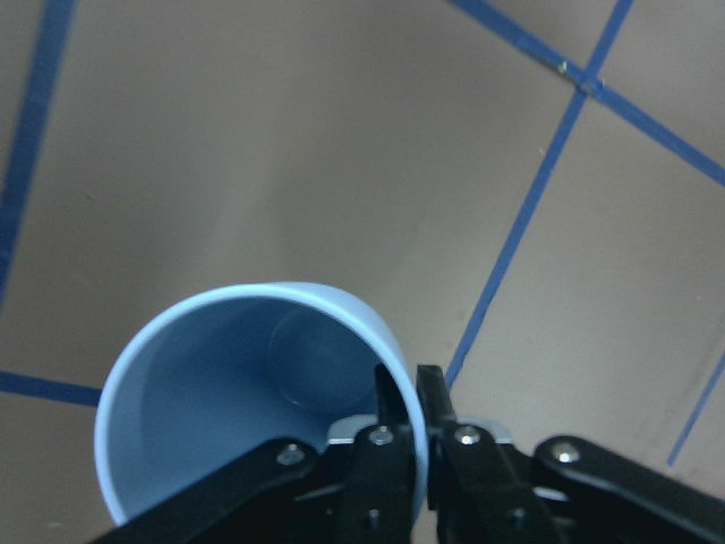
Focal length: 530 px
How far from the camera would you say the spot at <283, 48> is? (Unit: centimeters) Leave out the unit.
22.6
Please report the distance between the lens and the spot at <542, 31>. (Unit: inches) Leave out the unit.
10.6
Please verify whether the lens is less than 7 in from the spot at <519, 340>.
No
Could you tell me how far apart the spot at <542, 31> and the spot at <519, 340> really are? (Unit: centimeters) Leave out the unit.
17.8
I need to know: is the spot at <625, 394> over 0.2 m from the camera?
Yes
